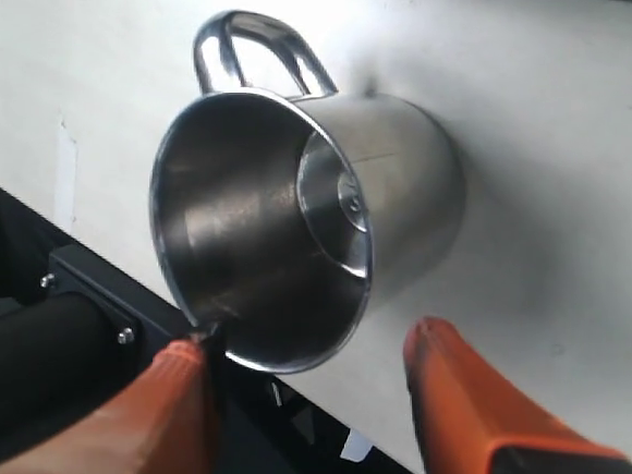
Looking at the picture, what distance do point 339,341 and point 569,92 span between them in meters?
0.111

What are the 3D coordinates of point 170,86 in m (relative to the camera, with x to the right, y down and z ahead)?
(-0.076, -0.078, 0.280)

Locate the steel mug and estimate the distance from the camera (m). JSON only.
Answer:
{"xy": [306, 223], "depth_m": 0.244}

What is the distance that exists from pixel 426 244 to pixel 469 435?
0.099 meters

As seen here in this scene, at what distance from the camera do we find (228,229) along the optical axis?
206 millimetres

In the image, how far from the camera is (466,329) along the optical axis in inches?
8.42

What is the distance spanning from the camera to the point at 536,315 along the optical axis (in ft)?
0.646

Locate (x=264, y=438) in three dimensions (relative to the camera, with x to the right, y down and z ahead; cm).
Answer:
(-3.2, 12.4, 33.8)

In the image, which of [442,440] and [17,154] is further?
[17,154]

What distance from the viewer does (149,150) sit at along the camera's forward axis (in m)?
0.300

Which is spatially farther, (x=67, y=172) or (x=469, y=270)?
(x=67, y=172)

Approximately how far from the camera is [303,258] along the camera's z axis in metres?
0.233

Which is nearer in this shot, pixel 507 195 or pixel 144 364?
pixel 507 195

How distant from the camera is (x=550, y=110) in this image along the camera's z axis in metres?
0.178

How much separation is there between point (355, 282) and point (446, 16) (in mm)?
110

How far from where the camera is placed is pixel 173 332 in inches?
11.87

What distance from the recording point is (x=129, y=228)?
327 millimetres

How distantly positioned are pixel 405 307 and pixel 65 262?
0.224 metres
